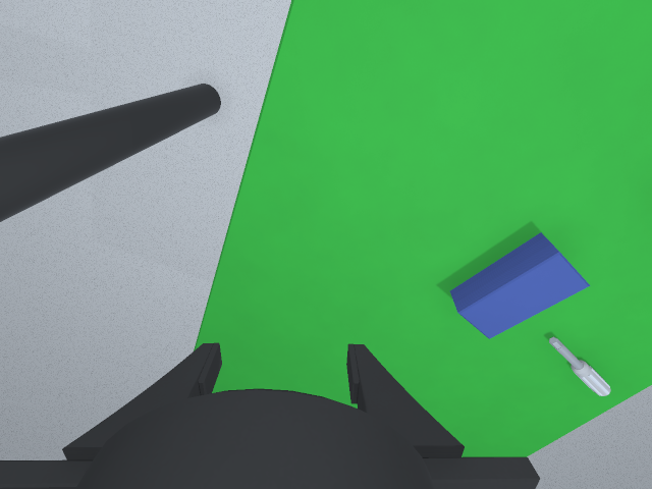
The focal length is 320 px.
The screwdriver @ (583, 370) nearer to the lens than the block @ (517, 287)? Nope
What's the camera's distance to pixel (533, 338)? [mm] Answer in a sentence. Looking through the camera, pixel (533, 338) is about 349 millimetres away.
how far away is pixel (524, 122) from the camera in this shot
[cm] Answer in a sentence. Pixel (524, 122) has a depth from the camera of 23.4 centimetres.
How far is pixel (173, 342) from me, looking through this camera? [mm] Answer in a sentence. From where the picture was taken, pixel (173, 342) is about 1617 millimetres away.
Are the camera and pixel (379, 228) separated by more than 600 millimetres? Nope
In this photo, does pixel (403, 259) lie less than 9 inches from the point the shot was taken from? Nope
